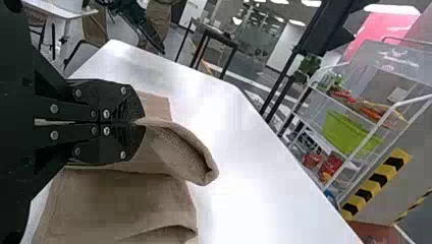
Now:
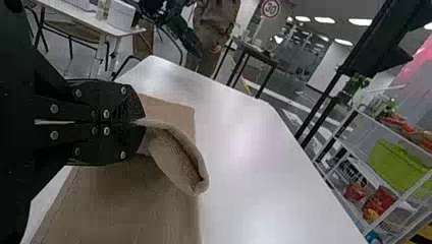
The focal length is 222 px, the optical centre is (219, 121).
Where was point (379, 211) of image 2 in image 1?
[331, 173]
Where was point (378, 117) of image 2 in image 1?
[328, 92]
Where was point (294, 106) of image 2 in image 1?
[256, 86]
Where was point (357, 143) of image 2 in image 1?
[312, 117]
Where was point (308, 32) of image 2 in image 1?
[264, 12]
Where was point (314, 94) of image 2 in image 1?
[273, 74]
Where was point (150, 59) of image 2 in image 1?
[110, 45]
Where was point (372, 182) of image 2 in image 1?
[325, 149]
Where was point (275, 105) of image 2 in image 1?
[240, 87]
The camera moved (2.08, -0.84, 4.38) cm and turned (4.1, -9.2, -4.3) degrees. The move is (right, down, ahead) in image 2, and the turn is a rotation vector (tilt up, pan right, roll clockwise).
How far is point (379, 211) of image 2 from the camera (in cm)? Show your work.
In image 1: (331, 173)
Lens distortion: small
With the camera's turn undone = (331, 173) rotated by (-4.1, 9.2, 4.3) degrees = (378, 207)
Shift in y = 207 − 211 = -4 px, too small to triangulate
Estimated depth ≈ 140.6 cm
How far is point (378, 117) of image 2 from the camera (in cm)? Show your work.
In image 1: (328, 92)
Lens distortion: small
With the camera's turn undone = (328, 92) rotated by (-4.1, 9.2, 4.3) degrees = (377, 116)
Shift in x = 377 − 378 = -1 px, too small to triangulate
Estimated depth ≈ 163.7 cm
